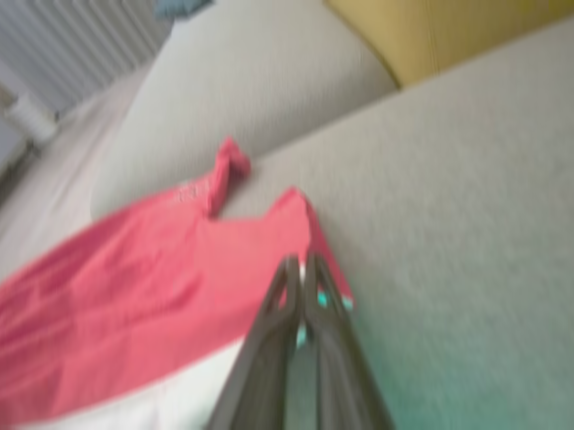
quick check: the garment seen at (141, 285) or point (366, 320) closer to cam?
point (366, 320)
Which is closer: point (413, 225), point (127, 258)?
point (413, 225)
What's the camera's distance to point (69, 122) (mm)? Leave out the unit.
3064
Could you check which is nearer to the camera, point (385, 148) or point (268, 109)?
point (385, 148)
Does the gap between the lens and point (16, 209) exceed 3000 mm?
no
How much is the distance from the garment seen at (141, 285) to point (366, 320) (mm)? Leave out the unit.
167
